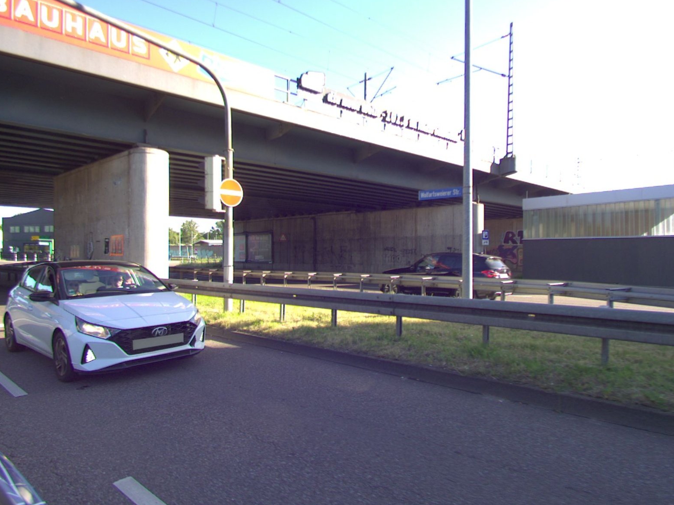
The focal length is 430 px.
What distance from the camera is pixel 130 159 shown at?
1420 centimetres

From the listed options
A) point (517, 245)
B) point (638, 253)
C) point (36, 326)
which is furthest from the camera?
point (517, 245)

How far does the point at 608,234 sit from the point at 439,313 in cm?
2158

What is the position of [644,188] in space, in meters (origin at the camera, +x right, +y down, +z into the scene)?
(15.47, -3.12, 21.43)

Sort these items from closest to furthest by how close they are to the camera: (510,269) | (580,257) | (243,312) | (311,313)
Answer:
(311,313)
(243,312)
(510,269)
(580,257)

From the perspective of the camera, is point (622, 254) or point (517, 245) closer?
point (622, 254)

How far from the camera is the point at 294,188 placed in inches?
983

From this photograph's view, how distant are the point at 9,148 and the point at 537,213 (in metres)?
25.6

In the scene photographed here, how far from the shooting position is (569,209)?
2384cm

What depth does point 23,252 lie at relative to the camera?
7498cm

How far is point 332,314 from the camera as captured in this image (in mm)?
8451

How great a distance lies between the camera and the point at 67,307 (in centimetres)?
569

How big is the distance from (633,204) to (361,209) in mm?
18318

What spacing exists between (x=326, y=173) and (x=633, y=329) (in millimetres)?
16737

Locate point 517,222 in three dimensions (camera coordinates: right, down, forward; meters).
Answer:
(16.36, -2.67, 38.78)

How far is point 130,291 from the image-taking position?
21.7 feet

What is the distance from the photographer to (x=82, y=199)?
1687cm

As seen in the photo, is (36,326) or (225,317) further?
(225,317)

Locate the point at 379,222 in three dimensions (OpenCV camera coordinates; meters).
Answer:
(3.11, -2.10, 31.68)

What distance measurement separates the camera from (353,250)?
33157mm

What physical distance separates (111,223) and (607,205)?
2345 centimetres

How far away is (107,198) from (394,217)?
1966cm

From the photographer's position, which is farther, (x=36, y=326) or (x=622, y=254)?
(x=622, y=254)
